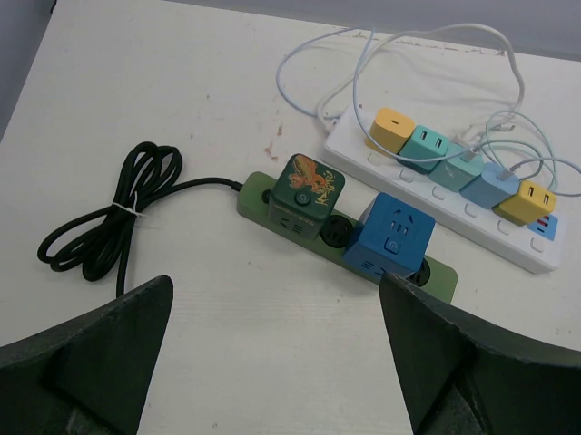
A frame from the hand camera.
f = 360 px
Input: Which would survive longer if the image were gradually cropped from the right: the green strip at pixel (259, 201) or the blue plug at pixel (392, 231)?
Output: The green strip
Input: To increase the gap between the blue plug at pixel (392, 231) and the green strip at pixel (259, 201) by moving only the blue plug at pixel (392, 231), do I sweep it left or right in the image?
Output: Right
